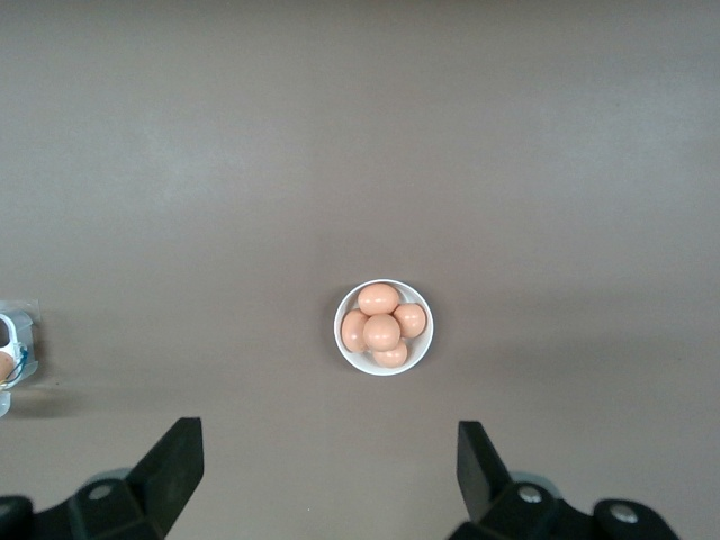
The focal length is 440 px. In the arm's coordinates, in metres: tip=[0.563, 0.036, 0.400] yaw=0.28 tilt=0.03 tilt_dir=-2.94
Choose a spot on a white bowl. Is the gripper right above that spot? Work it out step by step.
White bowl: at (419, 345)
Where the gripper would land: (360, 286)
Offset right in the image ≈ 0.070 m
Offset up in the image ≈ -0.073 m
Image right, in the arm's axes = (cos(yaw), sin(yaw)) = (cos(0.28), sin(0.28)) = (0.961, 0.276)
Image up, in the arm's axes = (-sin(yaw), cos(yaw)) = (-0.276, 0.961)
Move = offset right * image right + offset up * image up = 0.070 * (0.961, 0.276) + (-0.073) * (-0.276, 0.961) = (0.087, -0.051) m
Goal = tip + move = (0.563, 0.036) + (0.087, -0.051) = (0.650, -0.015) m
Distance to move = sqrt(0.087^2 + (-0.051)^2) = 0.101 m
Lined up (within 0.02 m)? 0.101 >= 0.02, so no
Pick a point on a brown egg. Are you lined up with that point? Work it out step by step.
Brown egg: at (380, 332)
Where the gripper would land: (360, 286)
Offset right in the image ≈ 0.024 m
Offset up in the image ≈ -0.048 m
Image right, in the arm's axes = (cos(yaw), sin(yaw)) = (cos(0.28), sin(0.28)) = (0.961, 0.276)
Image up, in the arm's axes = (-sin(yaw), cos(yaw)) = (-0.276, 0.961)
Move = offset right * image right + offset up * image up = 0.024 * (0.961, 0.276) + (-0.048) * (-0.276, 0.961) = (0.036, -0.040) m
Goal = tip + move = (0.563, 0.036) + (0.036, -0.040) = (0.599, -0.004) m
Distance to move = sqrt(0.036^2 + (-0.040)^2) = 0.054 m
Lined up (within 0.02 m)? 0.054 >= 0.02, so no
